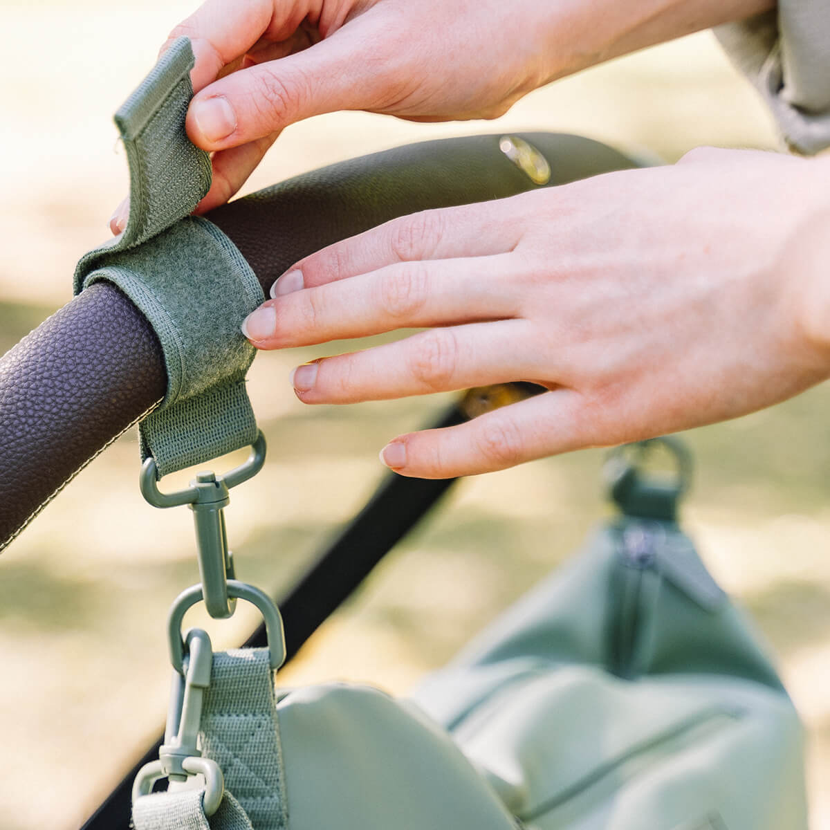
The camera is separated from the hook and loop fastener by 418 mm.
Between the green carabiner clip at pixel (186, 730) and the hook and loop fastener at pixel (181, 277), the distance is 127 mm.
